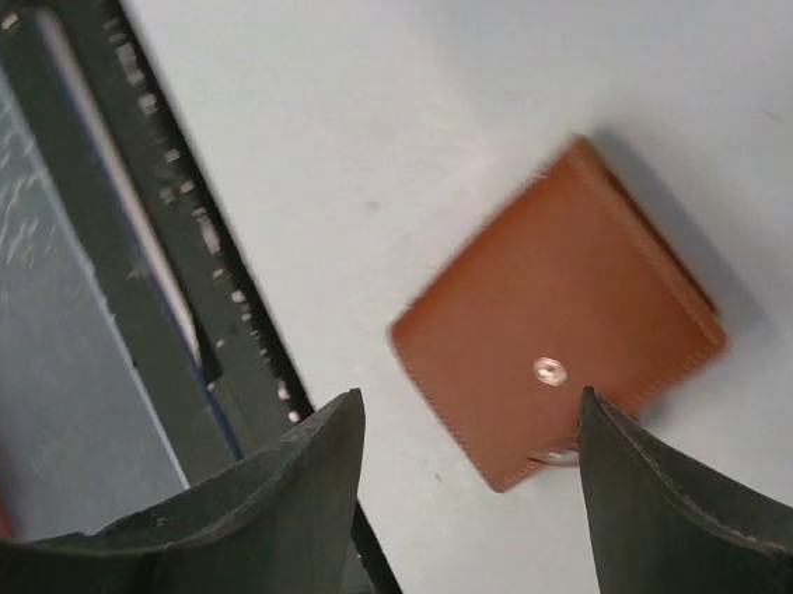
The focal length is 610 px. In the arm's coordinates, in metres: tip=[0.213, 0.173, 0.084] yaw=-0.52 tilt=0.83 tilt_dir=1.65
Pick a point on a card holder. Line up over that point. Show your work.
Card holder: pixel (568, 308)
Where the gripper would land: (560, 355)
Error right in the image ≈ 0.003 m
Error up in the image ≈ 0.015 m
Image right, in the arm's axes = (cos(yaw), sin(yaw)) = (cos(-0.52), sin(-0.52)) = (0.868, -0.497)
Image up, in the arm's axes = (-sin(yaw), cos(yaw)) = (0.497, 0.868)
Move = error right · image right + error up · image up = 0.003 · (0.868, -0.497) + 0.015 · (0.497, 0.868) = (0.010, 0.012) m
Goal = tip + move = (0.213, 0.173) + (0.010, 0.012) = (0.223, 0.185) m
Length of the move = √(0.010² + 0.012²) = 0.016 m
Lined up already (within 0.02 m)? 0.016 < 0.02, so yes
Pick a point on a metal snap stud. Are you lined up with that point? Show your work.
Metal snap stud: pixel (551, 371)
Where the gripper would land: (560, 355)
Error right in the image ≈ -0.003 m
Error up in the image ≈ -0.006 m
Image right, in the arm's axes = (cos(yaw), sin(yaw)) = (cos(-0.52), sin(-0.52)) = (0.868, -0.497)
Image up, in the arm's axes = (-sin(yaw), cos(yaw)) = (0.497, 0.868)
Move = error right · image right + error up · image up = -0.003 · (0.868, -0.497) + (-0.006) · (0.497, 0.868) = (-0.006, -0.004) m
Goal = tip + move = (0.213, 0.173) + (-0.006, -0.004) = (0.207, 0.169) m
Length of the move = √((-0.006)² + (-0.004)²) = 0.007 m
Lined up (within 0.02 m)? 0.007 < 0.02, so yes
